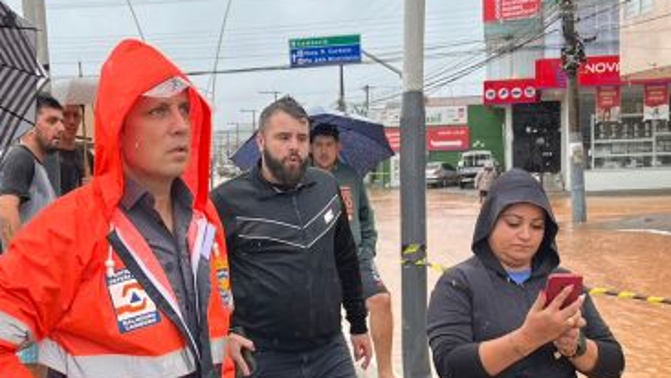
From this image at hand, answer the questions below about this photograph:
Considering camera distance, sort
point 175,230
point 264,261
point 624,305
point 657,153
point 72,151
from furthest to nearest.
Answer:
point 657,153 > point 624,305 > point 72,151 > point 264,261 > point 175,230

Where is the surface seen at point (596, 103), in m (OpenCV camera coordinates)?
(9.45, -3.06, 37.10)

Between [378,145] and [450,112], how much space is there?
52.0 m

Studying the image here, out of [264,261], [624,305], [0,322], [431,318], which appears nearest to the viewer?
[0,322]

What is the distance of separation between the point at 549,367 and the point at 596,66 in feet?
113

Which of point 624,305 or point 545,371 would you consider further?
point 624,305

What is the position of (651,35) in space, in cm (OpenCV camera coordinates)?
(817, -395, 2677)

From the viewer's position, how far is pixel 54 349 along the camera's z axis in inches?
94.8

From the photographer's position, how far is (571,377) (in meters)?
3.17

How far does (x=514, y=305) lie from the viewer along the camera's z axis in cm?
318

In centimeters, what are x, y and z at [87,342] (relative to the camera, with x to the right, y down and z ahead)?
(-62, 38, 240)

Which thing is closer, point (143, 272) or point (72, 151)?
point (143, 272)

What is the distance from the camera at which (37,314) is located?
2293 mm

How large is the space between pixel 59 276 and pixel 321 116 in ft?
12.5

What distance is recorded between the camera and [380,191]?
50.4 m

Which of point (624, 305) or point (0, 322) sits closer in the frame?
point (0, 322)

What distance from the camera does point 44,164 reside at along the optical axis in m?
5.04

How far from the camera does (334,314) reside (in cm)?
406

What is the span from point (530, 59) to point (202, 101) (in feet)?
184

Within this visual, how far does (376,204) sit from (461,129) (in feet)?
66.0

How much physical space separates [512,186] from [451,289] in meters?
0.38

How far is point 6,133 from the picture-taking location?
3.34 metres

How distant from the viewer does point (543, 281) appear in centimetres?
329
